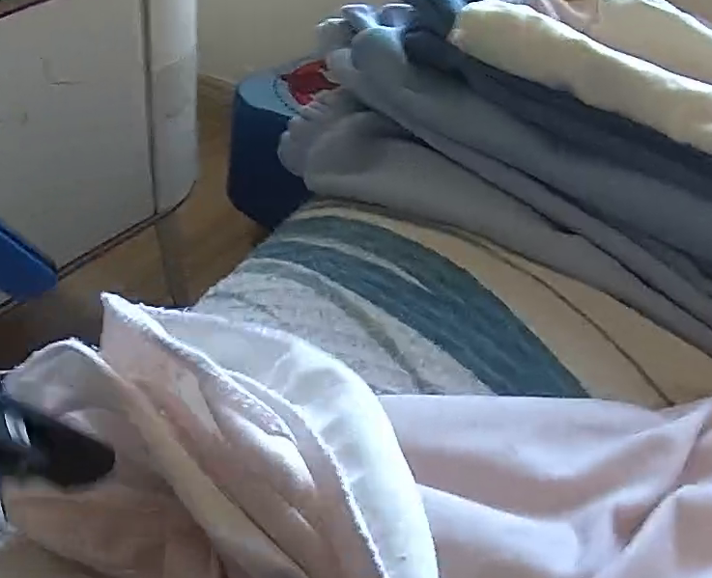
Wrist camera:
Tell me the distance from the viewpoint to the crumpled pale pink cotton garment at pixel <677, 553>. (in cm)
about 18.6cm
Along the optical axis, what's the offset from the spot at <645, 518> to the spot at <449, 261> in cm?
about 10.0cm
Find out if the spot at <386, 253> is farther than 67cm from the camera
no
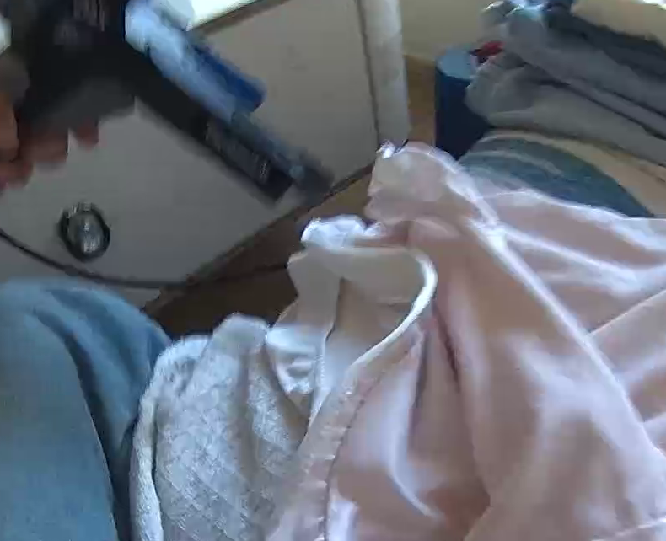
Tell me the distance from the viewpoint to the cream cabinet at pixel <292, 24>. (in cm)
about 56.4cm
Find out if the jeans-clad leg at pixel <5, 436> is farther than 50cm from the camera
no
